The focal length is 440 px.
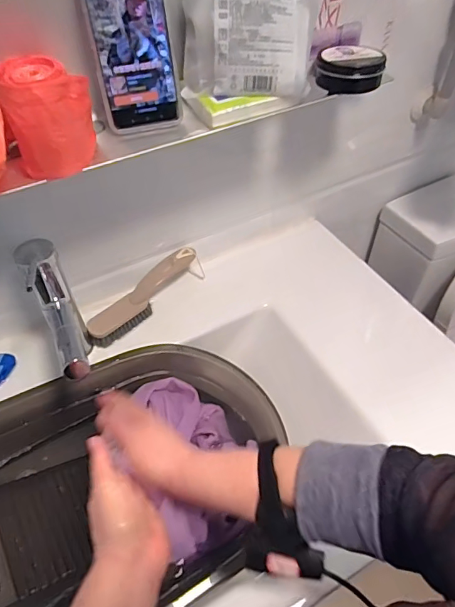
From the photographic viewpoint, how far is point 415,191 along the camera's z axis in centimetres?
95.7

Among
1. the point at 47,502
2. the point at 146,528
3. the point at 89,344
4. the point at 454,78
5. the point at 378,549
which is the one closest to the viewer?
the point at 378,549

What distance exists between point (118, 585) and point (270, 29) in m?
0.538

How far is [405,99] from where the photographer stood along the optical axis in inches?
31.43

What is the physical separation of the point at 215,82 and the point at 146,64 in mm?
77

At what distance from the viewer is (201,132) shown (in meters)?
0.482

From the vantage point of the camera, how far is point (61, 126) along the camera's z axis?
39.8 centimetres

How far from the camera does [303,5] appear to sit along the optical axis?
0.474 metres

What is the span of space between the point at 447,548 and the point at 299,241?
0.652 m

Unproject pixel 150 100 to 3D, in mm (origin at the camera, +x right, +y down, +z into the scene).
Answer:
(-83, -218, 476)

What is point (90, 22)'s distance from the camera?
0.428 metres

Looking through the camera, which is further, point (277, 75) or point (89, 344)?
point (89, 344)

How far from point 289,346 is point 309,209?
313 mm

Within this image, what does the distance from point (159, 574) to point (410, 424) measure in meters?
0.534

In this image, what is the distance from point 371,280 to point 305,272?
0.417 feet

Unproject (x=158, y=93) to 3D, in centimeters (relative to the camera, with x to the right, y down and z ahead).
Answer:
(-7.4, -22.5, 47.4)

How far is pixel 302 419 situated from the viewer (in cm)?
64.6

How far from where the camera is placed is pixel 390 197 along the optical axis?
3.093 feet

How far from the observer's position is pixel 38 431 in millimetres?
642

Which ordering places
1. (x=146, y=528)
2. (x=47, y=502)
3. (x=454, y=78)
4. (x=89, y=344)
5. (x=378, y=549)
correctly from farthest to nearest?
(x=454, y=78)
(x=89, y=344)
(x=47, y=502)
(x=146, y=528)
(x=378, y=549)

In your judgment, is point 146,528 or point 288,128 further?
point 288,128

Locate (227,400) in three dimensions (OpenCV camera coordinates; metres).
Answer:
(0.000, 0.148, 0.678)

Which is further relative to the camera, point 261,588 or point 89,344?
point 89,344
